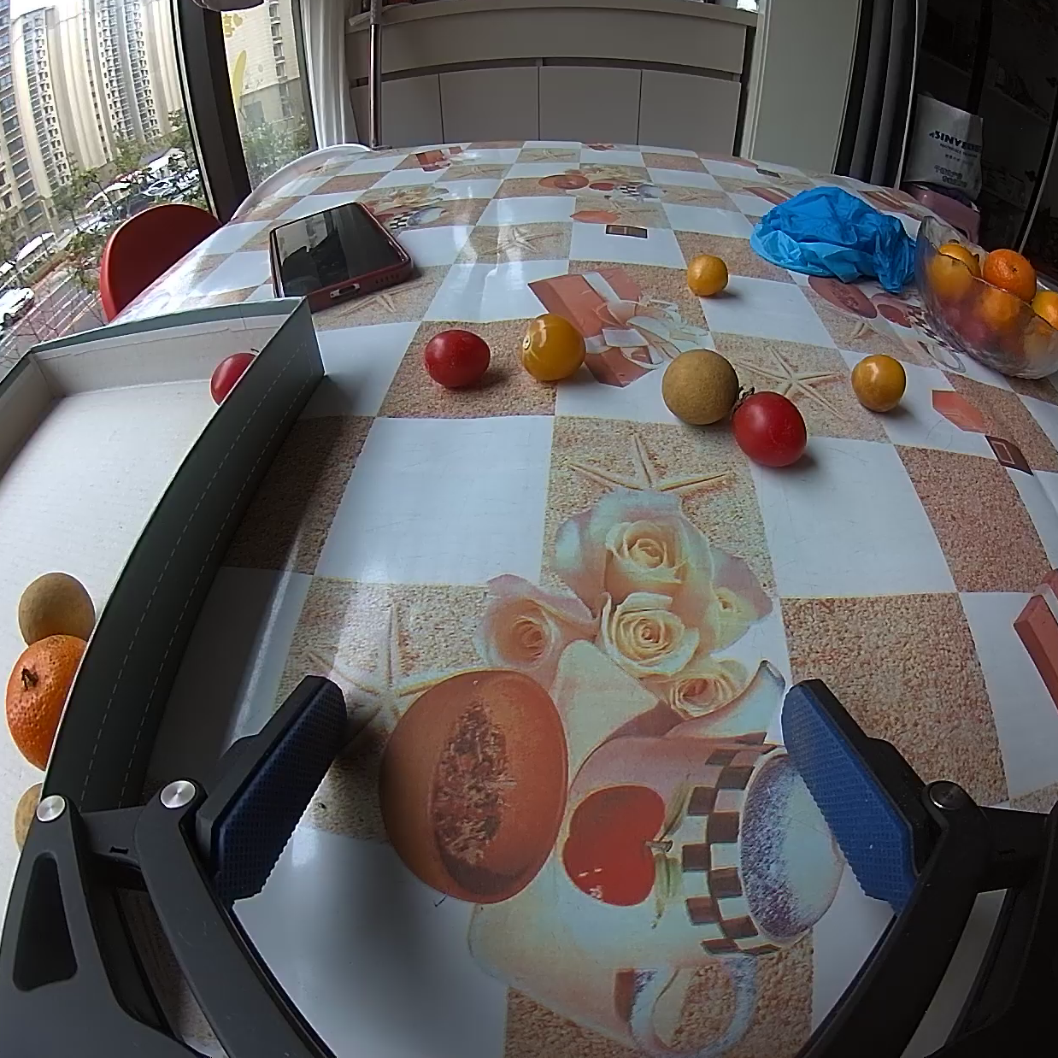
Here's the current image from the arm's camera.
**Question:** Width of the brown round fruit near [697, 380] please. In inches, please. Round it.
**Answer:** 1 in.

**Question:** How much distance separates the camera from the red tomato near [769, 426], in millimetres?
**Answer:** 146 mm.

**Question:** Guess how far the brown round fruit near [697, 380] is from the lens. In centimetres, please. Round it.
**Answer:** 15 cm.

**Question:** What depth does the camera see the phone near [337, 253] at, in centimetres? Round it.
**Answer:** 25 cm.

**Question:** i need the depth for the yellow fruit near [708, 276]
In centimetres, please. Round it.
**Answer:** 22 cm.

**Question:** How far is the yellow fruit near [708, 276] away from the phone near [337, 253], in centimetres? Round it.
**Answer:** 20 cm.

